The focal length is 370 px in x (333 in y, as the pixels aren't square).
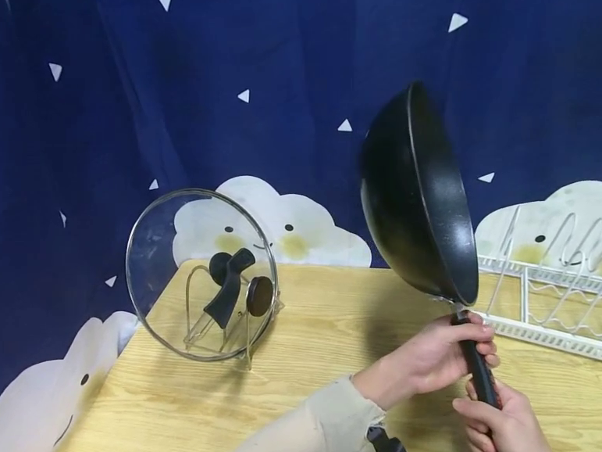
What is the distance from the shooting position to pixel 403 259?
1.333ft

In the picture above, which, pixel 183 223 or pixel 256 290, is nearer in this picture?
pixel 256 290

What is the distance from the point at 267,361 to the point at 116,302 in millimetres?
288

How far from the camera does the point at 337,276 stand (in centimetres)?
79.6

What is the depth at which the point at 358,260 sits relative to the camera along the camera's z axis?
808mm

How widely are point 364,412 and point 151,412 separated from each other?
363mm

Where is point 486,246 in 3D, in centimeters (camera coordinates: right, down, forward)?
(36.0, 4.5, 72.7)

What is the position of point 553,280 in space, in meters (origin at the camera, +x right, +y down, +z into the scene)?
(0.478, 0.114, 0.706)

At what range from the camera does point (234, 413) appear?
1.766ft

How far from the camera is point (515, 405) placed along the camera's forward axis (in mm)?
356

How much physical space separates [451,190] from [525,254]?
28.7 cm

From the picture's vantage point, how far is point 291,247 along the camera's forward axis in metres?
0.814

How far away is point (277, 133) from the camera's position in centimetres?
66.6

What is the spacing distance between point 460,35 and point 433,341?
1.462 ft

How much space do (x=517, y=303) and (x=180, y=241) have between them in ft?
2.266

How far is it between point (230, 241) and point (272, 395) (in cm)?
38.5

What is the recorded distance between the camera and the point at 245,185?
73.9 cm

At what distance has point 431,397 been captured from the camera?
0.537 meters

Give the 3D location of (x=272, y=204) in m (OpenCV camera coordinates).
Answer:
(-0.058, -0.048, 0.768)

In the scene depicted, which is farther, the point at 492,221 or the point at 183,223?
the point at 183,223
